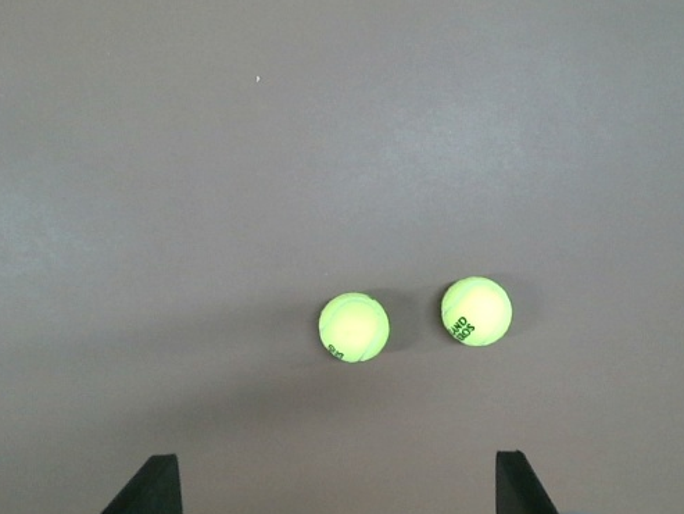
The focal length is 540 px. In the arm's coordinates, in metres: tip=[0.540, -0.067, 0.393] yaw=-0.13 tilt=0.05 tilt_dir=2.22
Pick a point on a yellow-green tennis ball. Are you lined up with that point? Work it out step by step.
Yellow-green tennis ball: pixel (353, 322)
Spot straight below the gripper: (372, 298)
Gap right in the picture ≈ -0.017 m
Gap up in the picture ≈ -0.020 m
Picture right, in the arm's axes = (cos(yaw), sin(yaw)) = (cos(-0.13), sin(-0.13)) = (0.992, -0.130)
Picture up, in the arm's axes = (-sin(yaw), cos(yaw)) = (0.130, 0.992)
Move = gap right × picture right + gap up × picture up = -0.017 × (0.992, -0.130) + (-0.020) × (0.130, 0.992) = (-0.019, -0.018) m
Goal = tip + move = (0.540, -0.067) + (-0.019, -0.018) = (0.521, -0.085) m
Distance to move = √((-0.019)² + (-0.018)²) = 0.026 m
Lined up (within 0.02 m)? 0.026 ≥ 0.02, so no
